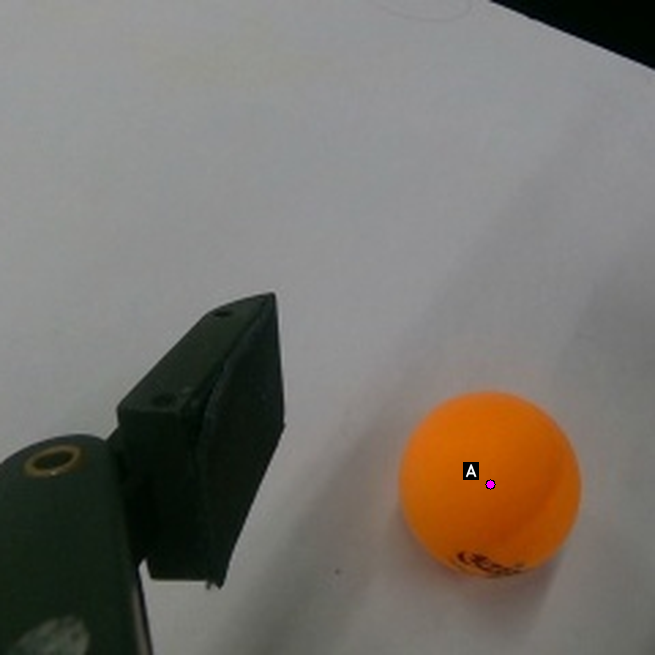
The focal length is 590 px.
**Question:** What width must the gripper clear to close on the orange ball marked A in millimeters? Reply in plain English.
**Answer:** That'd be about 38 mm.

